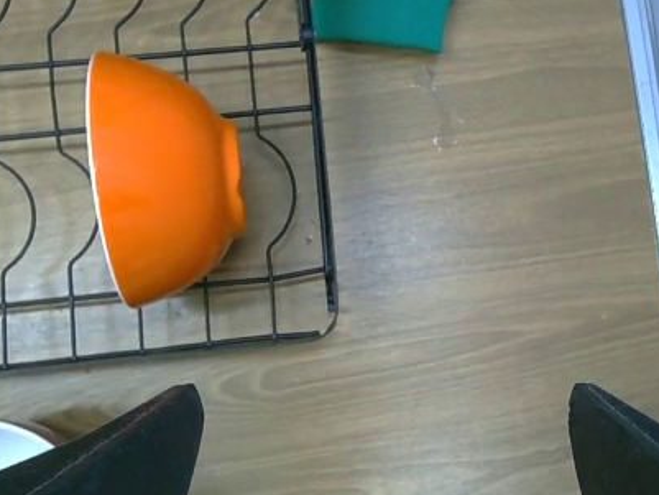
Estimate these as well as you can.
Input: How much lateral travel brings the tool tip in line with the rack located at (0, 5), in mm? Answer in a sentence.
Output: The off-center distance of the rack located at (0, 5) from the gripper centerline is 223 mm to the left.
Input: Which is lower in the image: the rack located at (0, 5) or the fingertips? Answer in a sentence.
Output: In the image, the fingertips appear lower than the rack located at (0, 5).
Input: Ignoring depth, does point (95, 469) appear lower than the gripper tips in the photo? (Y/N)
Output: Y.
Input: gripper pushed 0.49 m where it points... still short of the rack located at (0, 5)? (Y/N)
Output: N
